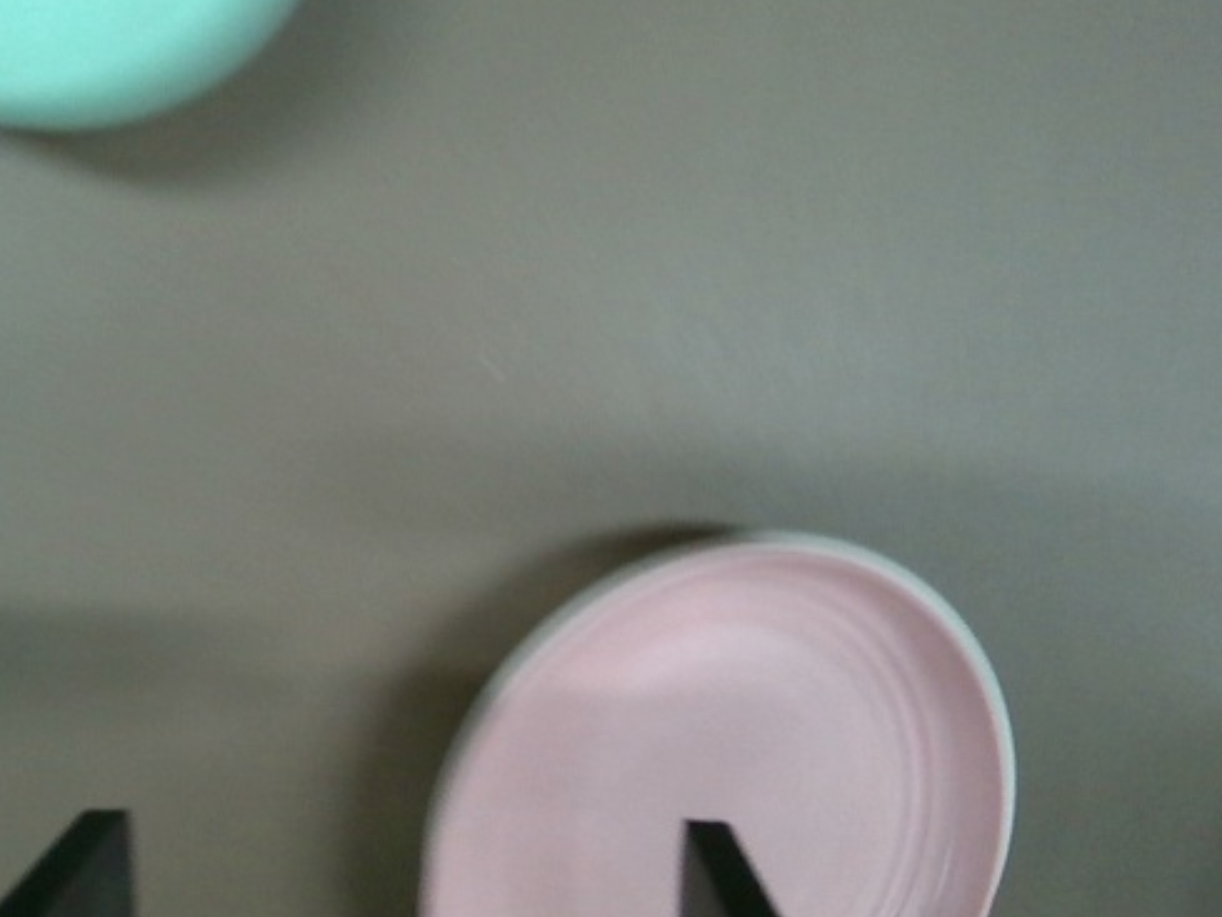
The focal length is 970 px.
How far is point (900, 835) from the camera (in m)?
0.31
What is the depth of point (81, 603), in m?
0.27
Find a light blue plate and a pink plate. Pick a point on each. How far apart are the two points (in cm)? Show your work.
Light blue plate: at (23, 11), depth ≈ 23.2 cm
Pink plate: at (778, 685), depth ≈ 29.9 cm
Offset across the image ≈ 26.8 cm
Depth offset = 29.9 - 23.2 = 6.7 cm
Straight-line distance = √(offset across the image² + depth offset²) = √(26.8² + 6.7²) = 27.6 cm
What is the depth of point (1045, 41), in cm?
30.5
